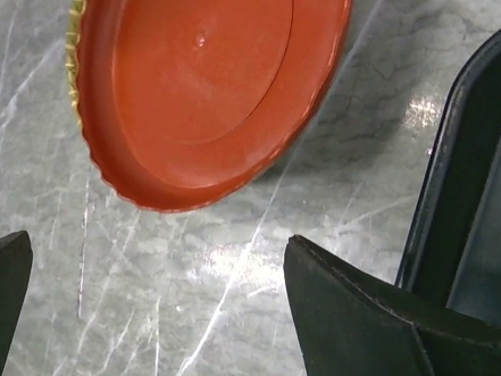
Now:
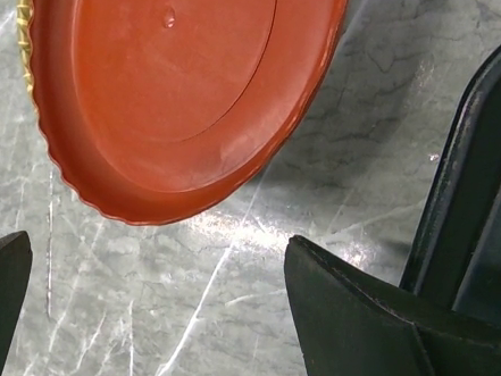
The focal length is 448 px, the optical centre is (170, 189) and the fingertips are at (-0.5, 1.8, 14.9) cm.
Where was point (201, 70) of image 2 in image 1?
[227, 81]
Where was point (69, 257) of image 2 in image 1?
[101, 260]
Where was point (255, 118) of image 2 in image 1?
[273, 119]
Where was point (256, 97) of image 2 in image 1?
[274, 100]
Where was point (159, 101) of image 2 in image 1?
[190, 109]
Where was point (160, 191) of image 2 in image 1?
[188, 187]
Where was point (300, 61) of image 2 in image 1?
[312, 68]
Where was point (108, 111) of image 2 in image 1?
[144, 121]
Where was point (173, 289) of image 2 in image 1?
[198, 284]
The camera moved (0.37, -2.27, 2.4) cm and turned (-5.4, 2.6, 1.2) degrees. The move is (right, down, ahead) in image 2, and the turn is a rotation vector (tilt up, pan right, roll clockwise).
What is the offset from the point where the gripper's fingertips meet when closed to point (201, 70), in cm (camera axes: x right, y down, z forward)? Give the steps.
Same point in image 1: (227, 81)
Lens distortion: small
Without the rotation = (227, 81) rotated by (5.4, -2.6, -1.2) degrees = (205, 35)
Disparity in y = 35 - 70 = -35 px
Pixels from centre = 35 - 189 = -154 px
Depth = (focal length × move down - pixels from centre × move ahead) / disparity = (448 × (-2.27) - (-154) × 2.4) / (-35) = (-1016.96 - (-369.6)) / (-35) = -647.36 / (-35) = 18.5 cm
Right of the camera = (x - centre x) × depth / focal length = (201 - 170) × 18.5 / 448 = 1.3 cm
Down from the camera = (y - centre y) × depth / focal length = (70 - 189) × 18.5 / 448 = -4.9 cm
Offset = (right, down, depth) - fingertips = (1.3, -4.9, 18.5) - (-0.5, 1.8, 14.9) = (1.8, -6.7, 3.6) cm
If I closed now, would that point be between the fingertips? no
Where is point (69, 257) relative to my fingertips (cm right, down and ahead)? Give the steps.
Same point in image 1: (101, 260)
Lens distortion: small
Without the rotation = (101, 260) rotated by (5.4, -2.6, -1.2) degrees = (82, 219)
Disparity in y = 219 - 257 = -38 px
Pixels from centre = 219 - 189 = 30 px
Depth = (focal length × move down - pixels from centre × move ahead) / disparity = (448 × (-2.27) - 30 × 2.4) / (-38) = (-1016.96 - 72) / (-38) = -1088.96 / (-38) = 28.7 cm
Right of the camera = (x - centre x) × depth / focal length = (69 - 170) × 28.7 / 448 = -6.5 cm
Down from the camera = (y - centre y) × depth / focal length = (257 - 189) × 28.7 / 448 = 4.4 cm
Offset = (right, down, depth) - fingertips = (-6.5, 4.4, 28.7) - (-0.5, 1.8, 14.9) = (-6.0, 2.6, 13.8) cm
If I closed now, would that point be between the fingertips? no
